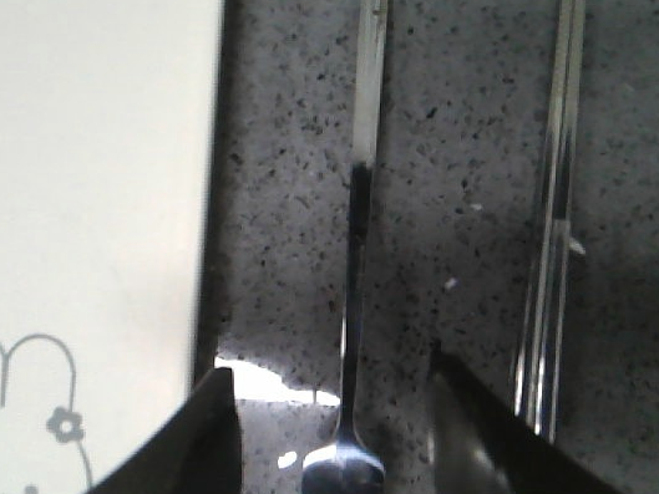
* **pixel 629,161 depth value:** 18.4 centimeters
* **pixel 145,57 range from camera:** 19.0 centimeters
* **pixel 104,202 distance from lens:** 19.2 centimeters
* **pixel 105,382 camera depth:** 19.3 centimeters
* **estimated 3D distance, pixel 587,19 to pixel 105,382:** 18.4 centimeters
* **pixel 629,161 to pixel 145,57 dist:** 15.0 centimeters
